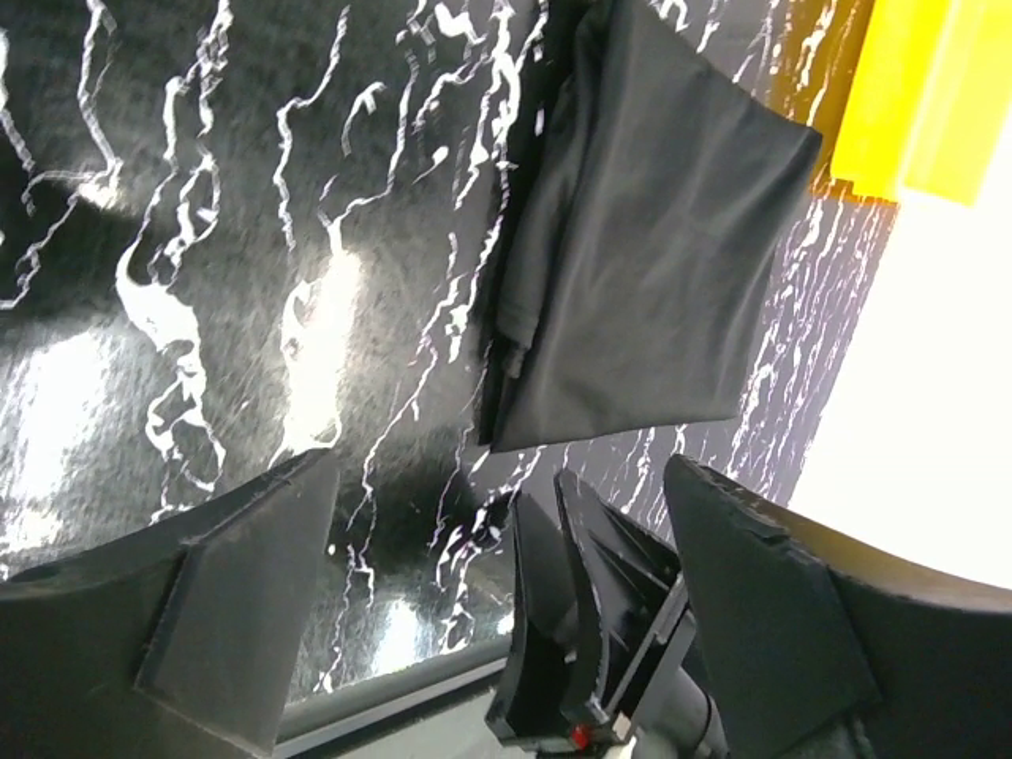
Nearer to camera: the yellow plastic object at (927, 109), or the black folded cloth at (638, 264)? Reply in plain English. Looking at the yellow plastic object at (927, 109) and the black folded cloth at (638, 264), the camera sits closer to the black folded cloth.
